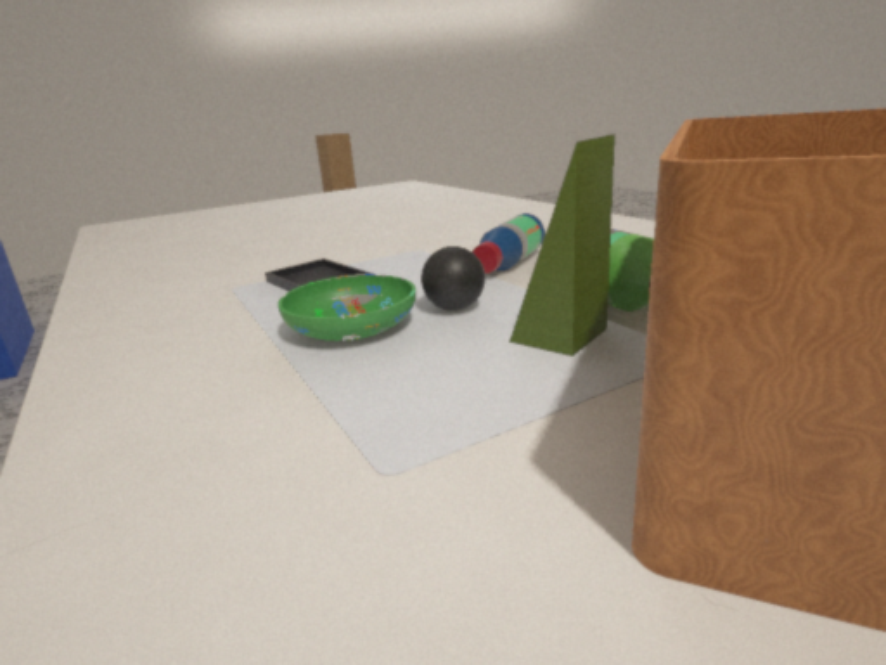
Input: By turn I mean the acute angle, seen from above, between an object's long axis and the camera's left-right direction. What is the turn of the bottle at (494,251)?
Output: 62 degrees
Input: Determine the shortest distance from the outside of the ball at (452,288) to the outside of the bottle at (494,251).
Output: 5.6 centimeters
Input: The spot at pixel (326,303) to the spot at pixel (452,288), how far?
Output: 12.1 centimeters
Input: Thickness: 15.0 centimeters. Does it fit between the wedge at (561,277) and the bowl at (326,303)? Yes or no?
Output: no
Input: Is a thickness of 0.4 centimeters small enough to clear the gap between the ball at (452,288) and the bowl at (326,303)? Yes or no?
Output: yes
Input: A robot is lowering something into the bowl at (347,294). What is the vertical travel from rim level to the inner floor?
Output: 2.3 centimeters
